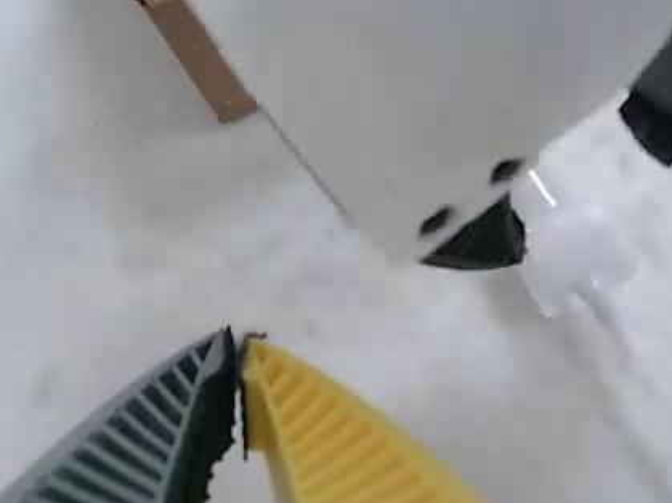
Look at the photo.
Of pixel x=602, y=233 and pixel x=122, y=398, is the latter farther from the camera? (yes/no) No
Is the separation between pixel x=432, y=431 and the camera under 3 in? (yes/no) No
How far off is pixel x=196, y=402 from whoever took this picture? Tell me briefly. 4.3 in, roughly.
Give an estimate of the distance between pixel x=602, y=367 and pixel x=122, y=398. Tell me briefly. It comes to 4.3 in.
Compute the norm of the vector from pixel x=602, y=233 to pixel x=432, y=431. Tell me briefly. About 2.4 in.
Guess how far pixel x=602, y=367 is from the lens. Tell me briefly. Roughly 6.5 in from the viewpoint.
